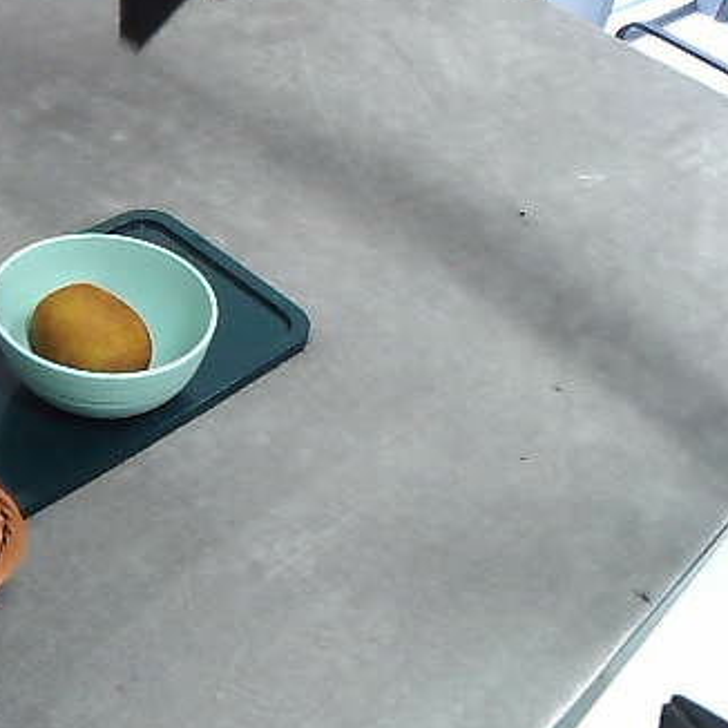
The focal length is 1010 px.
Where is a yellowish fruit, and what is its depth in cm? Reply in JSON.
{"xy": [90, 327], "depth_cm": 53.5}
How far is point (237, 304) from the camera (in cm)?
64.1
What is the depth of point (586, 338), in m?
0.684
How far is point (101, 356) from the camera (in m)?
0.532
